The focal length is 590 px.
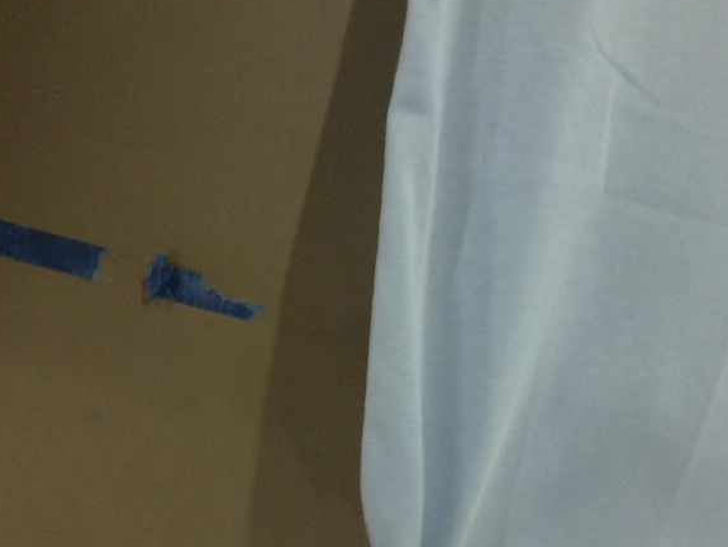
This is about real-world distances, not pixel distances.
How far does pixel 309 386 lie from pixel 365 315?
0.03 m

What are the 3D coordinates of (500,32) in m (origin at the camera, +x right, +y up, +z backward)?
(0.040, 0.071, -0.176)

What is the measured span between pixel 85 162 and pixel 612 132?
0.511 ft

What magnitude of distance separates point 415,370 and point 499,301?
33 mm

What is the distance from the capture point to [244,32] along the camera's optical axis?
170 millimetres

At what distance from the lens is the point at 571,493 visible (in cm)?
18.8

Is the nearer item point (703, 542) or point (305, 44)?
point (305, 44)

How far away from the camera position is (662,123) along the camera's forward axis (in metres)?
0.18

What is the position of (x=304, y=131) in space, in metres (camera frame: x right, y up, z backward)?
(-0.017, 0.042, -0.173)

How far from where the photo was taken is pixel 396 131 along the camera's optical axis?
17.1cm

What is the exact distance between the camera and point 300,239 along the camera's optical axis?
0.17 metres

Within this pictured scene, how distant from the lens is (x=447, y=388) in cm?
17.0

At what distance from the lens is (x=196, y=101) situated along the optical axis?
0.557 feet

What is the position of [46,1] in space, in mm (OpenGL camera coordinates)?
(-89, 76, -165)

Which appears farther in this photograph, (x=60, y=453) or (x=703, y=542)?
(x=703, y=542)

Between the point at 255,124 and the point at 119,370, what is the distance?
0.08m

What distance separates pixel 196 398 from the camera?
0.17 m

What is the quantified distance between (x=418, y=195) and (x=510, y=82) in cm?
4.4

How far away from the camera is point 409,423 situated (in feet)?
0.53
